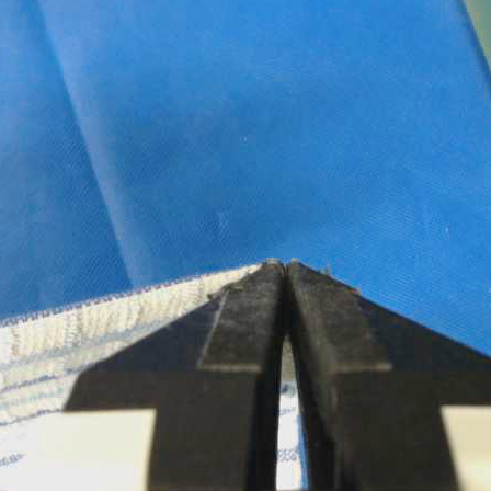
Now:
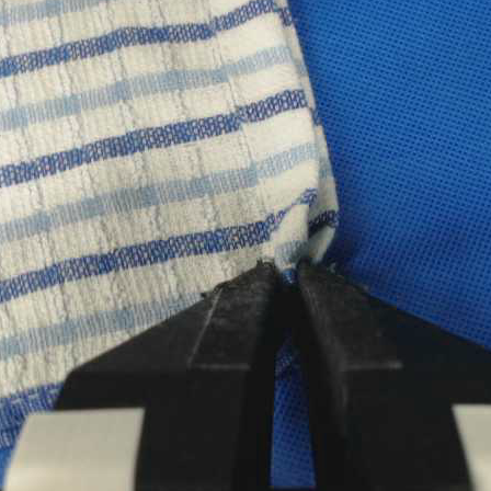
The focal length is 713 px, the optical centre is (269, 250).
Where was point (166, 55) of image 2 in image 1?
hidden
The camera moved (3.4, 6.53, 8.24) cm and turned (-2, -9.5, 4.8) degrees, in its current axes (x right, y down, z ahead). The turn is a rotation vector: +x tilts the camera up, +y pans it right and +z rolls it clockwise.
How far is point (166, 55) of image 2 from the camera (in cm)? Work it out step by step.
Match in image 1: hidden, so can't triangulate
Depth ~ 18.0 cm
